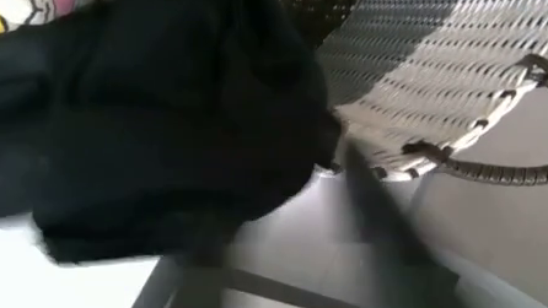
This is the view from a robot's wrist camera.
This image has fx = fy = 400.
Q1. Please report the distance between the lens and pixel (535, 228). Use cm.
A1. 81.9 centimeters

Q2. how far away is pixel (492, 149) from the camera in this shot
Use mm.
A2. 924 millimeters

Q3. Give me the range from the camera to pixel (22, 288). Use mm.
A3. 607 millimeters

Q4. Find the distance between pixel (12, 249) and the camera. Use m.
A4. 0.582 meters

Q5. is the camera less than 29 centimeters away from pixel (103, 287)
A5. no

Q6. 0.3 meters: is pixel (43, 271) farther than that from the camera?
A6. yes

